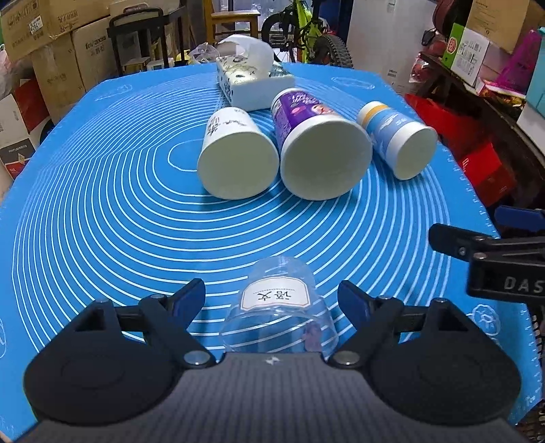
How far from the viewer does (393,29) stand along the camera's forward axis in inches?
34.30

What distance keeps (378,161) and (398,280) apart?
0.494ft

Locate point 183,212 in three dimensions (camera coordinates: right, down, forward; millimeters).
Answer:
(-80, -9, 215)

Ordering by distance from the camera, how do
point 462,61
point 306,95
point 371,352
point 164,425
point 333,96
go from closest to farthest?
point 164,425
point 371,352
point 306,95
point 333,96
point 462,61

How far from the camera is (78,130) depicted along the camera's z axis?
0.31m

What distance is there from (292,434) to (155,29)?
1.33 m

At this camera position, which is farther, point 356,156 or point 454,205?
point 454,205

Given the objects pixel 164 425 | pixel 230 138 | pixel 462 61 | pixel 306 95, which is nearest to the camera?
pixel 164 425

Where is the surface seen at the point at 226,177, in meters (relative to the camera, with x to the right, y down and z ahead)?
(-0.039, -0.037, 0.206)

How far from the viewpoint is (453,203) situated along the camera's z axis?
0.24 m

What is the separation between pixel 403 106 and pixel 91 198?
0.50 m

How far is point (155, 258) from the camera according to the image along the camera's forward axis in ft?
0.61

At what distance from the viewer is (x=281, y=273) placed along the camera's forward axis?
13.0 cm

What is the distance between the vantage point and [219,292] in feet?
0.57

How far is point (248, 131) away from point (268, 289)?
12.0cm

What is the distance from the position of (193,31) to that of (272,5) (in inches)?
52.39

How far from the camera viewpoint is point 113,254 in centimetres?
18.5

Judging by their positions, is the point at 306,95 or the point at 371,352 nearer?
the point at 371,352

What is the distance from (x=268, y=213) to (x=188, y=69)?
427mm

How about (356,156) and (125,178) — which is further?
(125,178)

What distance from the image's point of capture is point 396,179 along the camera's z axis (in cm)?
25.9

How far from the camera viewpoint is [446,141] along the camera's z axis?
0.60m

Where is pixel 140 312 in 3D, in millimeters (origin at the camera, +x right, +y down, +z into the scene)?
(-51, 34, 84)
